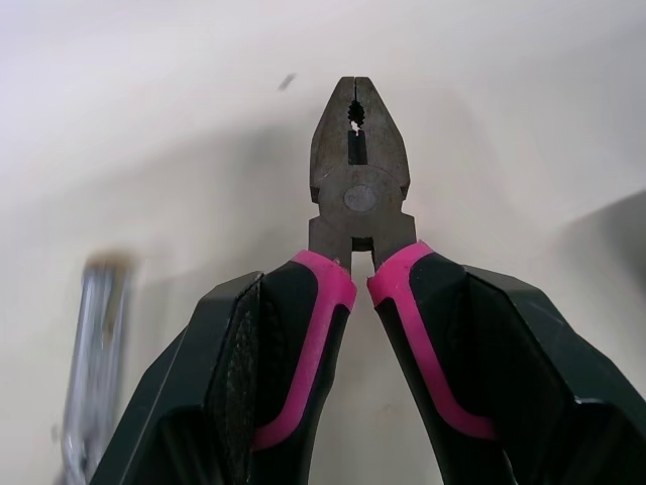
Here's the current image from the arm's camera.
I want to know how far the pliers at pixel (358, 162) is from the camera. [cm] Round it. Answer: The camera is separated from the pliers at pixel (358, 162) by 10 cm.
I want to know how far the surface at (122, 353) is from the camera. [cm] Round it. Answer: The camera is separated from the surface at (122, 353) by 12 cm.
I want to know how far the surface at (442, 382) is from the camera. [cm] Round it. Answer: The camera is separated from the surface at (442, 382) by 7 cm.
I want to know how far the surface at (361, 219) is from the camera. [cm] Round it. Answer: The camera is separated from the surface at (361, 219) by 9 cm.
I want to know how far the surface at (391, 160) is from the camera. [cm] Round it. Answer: The camera is separated from the surface at (391, 160) by 10 cm.
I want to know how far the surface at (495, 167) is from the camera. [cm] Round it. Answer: The camera is separated from the surface at (495, 167) by 15 cm.
